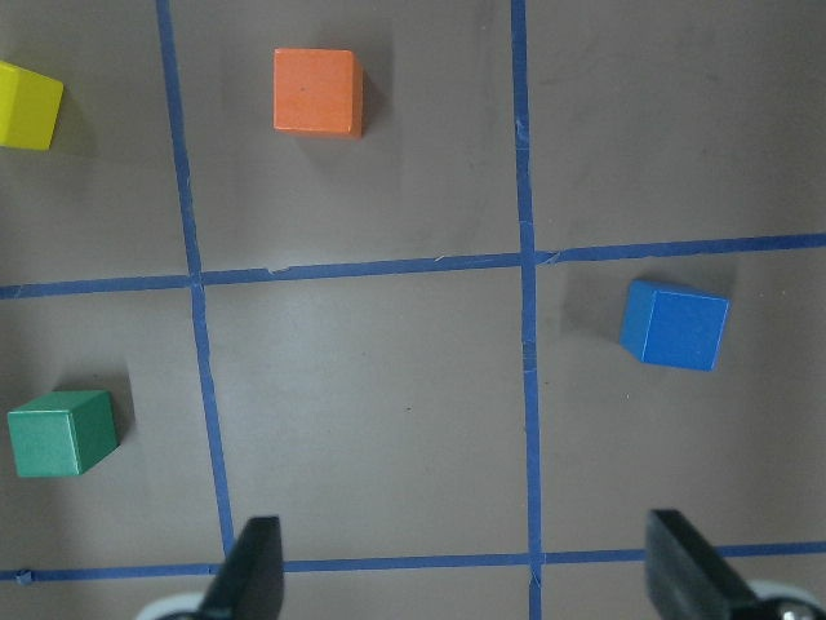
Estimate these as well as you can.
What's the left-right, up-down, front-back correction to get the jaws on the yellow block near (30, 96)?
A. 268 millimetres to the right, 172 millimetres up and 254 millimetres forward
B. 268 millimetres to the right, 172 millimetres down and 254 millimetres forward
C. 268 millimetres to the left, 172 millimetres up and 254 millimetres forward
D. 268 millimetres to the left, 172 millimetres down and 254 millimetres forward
C. 268 millimetres to the left, 172 millimetres up and 254 millimetres forward
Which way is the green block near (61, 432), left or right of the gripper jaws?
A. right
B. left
B. left
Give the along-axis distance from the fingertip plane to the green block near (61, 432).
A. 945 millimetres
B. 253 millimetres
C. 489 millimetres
B. 253 millimetres
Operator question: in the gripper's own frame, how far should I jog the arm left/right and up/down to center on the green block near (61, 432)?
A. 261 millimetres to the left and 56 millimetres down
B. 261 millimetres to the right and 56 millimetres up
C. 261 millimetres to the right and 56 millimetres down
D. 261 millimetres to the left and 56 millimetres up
A. 261 millimetres to the left and 56 millimetres down
